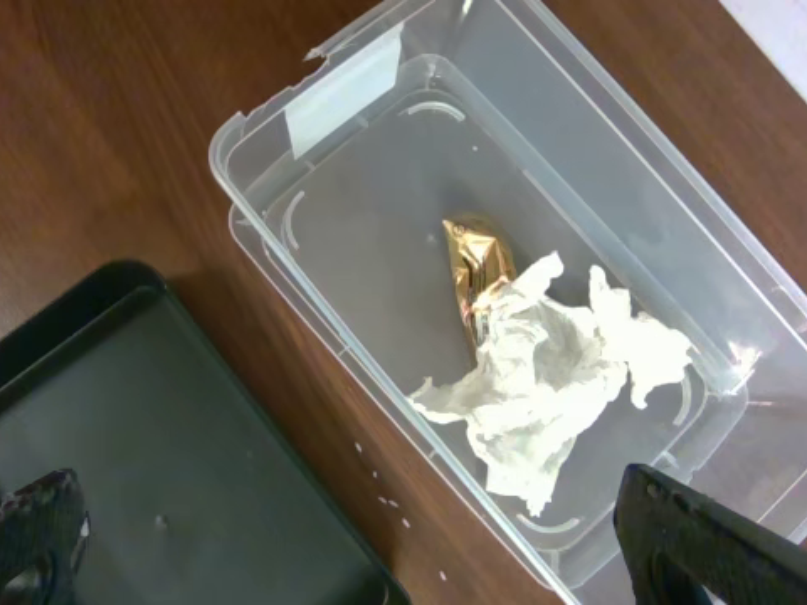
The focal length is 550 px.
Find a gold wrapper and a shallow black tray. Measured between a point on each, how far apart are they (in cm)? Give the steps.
Gold wrapper: at (479, 252), depth ≈ 33.1 cm
Shallow black tray: at (106, 395), depth ≈ 33.6 cm
Offset across the image ≈ 24.5 cm
Depth offset = 33.6 - 33.1 = 0.5 cm
Straight-line distance = √(offset across the image² + depth offset²) = √(24.5² + 0.5²) = 24.5 cm
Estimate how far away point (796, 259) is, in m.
0.379
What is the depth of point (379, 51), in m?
0.298
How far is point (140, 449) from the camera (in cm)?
33.3
